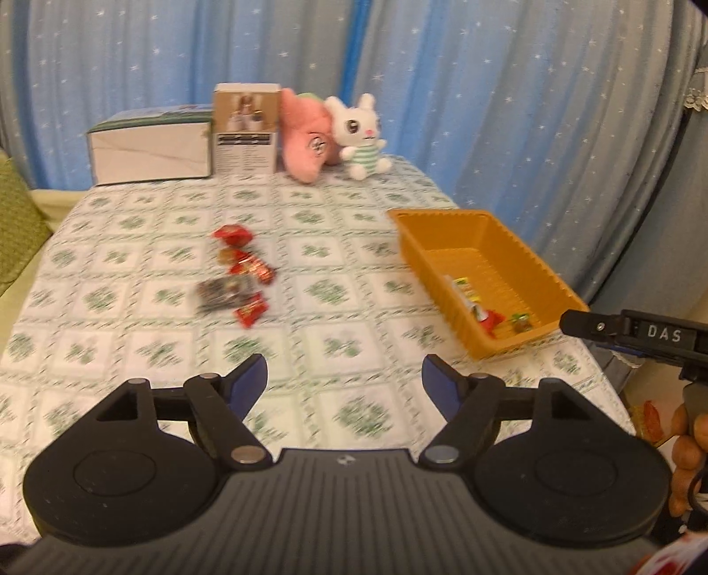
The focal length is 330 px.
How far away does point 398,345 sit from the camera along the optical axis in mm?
377

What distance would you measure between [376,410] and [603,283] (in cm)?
134.9

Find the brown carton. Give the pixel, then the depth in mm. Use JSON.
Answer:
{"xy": [246, 133], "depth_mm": 609}

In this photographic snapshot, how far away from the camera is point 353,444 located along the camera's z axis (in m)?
0.278

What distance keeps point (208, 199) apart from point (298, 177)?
0.618 feet

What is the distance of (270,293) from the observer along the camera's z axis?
1.348 ft

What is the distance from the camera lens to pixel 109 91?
2.417 ft

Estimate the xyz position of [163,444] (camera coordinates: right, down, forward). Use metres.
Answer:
(-0.040, 0.036, 0.057)

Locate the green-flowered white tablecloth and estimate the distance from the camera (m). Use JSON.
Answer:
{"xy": [133, 247], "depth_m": 0.425}

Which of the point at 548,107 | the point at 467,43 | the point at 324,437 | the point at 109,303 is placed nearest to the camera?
the point at 324,437

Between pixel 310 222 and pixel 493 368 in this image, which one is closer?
pixel 493 368

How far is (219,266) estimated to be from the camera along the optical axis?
0.431m

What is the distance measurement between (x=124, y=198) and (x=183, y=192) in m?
0.126

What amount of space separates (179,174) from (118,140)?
0.160 m

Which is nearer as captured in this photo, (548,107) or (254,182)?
(254,182)

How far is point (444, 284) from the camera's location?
37.4 centimetres

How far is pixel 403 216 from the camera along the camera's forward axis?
49.4 centimetres

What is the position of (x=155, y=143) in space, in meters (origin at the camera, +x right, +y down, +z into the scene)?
(-0.380, -0.274, 0.542)

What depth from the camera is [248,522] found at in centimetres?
4.2
